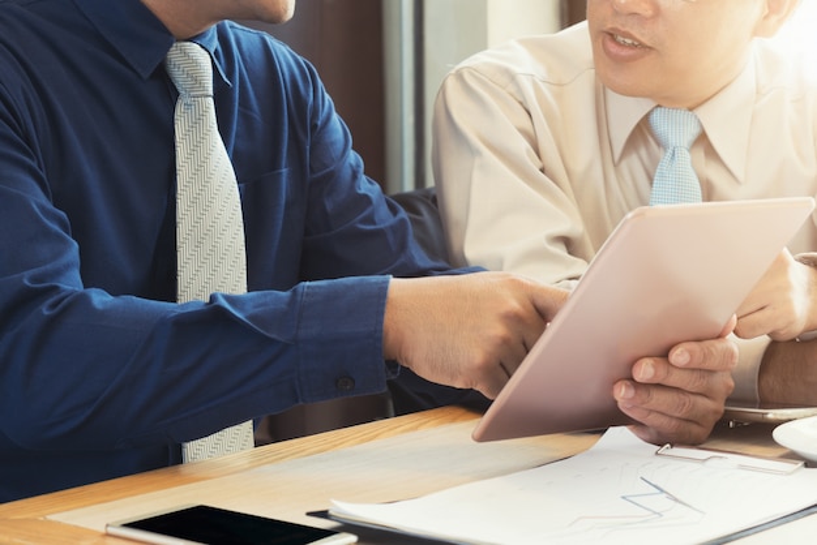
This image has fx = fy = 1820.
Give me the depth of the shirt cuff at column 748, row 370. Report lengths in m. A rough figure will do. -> ~1.8 meters
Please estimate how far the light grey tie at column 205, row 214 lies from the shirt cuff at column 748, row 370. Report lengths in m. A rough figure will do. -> ~0.6 meters
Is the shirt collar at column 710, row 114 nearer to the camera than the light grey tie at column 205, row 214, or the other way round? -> The light grey tie
